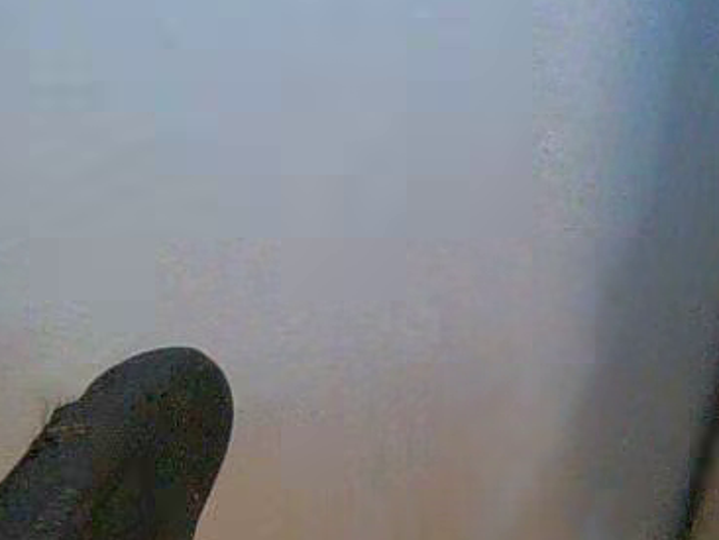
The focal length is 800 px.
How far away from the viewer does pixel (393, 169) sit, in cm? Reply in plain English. The distance from the camera to pixel (393, 169) is 22 centimeters.
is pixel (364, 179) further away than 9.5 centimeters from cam yes
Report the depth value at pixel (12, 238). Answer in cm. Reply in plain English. The distance between the lens and pixel (12, 238) is 16 centimeters.
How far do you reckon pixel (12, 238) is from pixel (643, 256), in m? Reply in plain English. Measured point to point, pixel (12, 238) and pixel (643, 256) are 0.24 meters apart.
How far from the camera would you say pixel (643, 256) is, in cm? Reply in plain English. Looking through the camera, pixel (643, 256) is about 32 centimeters away.
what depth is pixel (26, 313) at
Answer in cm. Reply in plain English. The depth of pixel (26, 313) is 17 centimeters.
